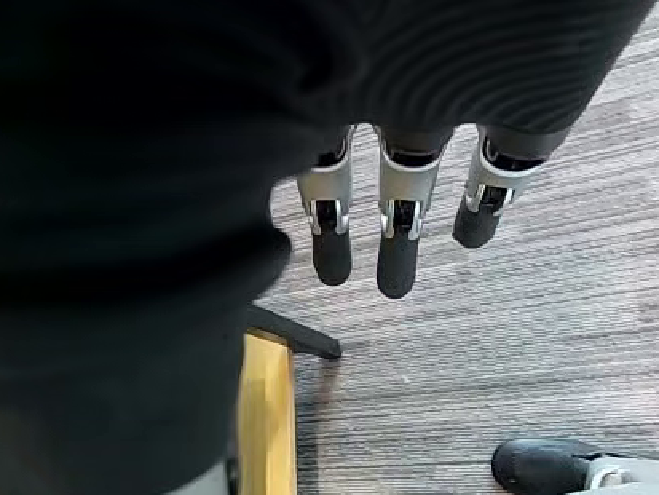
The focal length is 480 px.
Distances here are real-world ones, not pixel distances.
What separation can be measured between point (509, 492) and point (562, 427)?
0.294ft

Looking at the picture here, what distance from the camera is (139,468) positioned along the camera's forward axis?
5.5cm

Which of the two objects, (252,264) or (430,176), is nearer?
(252,264)

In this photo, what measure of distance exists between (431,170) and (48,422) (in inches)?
4.52

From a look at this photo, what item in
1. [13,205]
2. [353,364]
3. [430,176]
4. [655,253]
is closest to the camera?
[13,205]

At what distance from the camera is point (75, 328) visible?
0.158 ft

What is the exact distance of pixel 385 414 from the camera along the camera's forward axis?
559 mm

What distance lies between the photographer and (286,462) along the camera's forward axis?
506 millimetres

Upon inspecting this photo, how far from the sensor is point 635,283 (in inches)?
19.29

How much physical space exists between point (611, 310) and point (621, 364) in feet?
0.190

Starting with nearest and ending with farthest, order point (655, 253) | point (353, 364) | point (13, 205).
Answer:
1. point (13, 205)
2. point (655, 253)
3. point (353, 364)

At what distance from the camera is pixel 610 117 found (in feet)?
1.820

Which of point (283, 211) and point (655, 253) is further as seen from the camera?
point (283, 211)

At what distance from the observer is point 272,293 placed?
2.217 ft

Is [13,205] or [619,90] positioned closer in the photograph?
[13,205]

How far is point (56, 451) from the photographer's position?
2.05 inches

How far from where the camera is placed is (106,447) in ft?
0.175

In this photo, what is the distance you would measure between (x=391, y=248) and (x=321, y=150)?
0.367ft

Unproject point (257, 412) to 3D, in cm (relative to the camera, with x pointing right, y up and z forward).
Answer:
(-7.9, -18.3, 52.2)

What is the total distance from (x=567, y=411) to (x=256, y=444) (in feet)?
1.104

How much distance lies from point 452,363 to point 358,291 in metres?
0.153

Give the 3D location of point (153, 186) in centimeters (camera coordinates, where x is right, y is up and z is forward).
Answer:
(-1.6, 0.6, 4.6)

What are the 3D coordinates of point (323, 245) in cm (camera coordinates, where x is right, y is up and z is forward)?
(-0.2, 0.0, 15.9)
